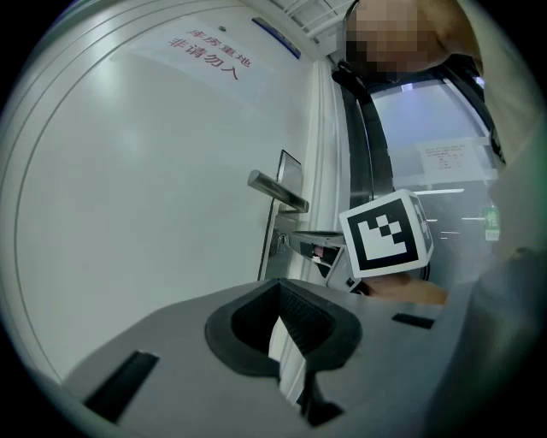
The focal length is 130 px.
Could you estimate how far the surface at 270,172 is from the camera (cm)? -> Approximately 25.5 cm.
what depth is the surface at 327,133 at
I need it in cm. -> Approximately 36.1 cm.
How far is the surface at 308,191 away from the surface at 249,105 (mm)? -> Approximately 236 mm.
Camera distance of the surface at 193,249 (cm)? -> Approximately 16.2 cm.
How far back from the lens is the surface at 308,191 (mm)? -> Approximately 310 mm.
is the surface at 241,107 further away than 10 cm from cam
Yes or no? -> Yes.
